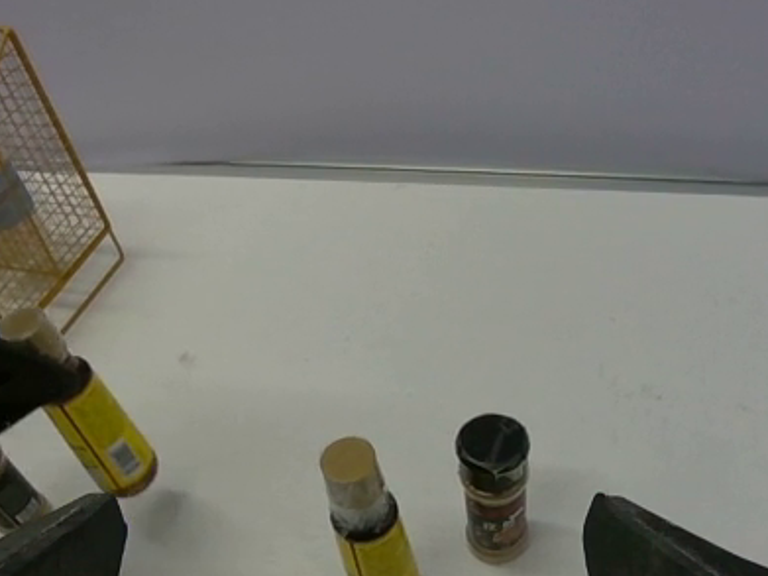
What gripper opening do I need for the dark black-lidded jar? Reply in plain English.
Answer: 3.5 cm wide.
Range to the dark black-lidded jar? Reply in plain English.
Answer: Roughly 43.0 cm.
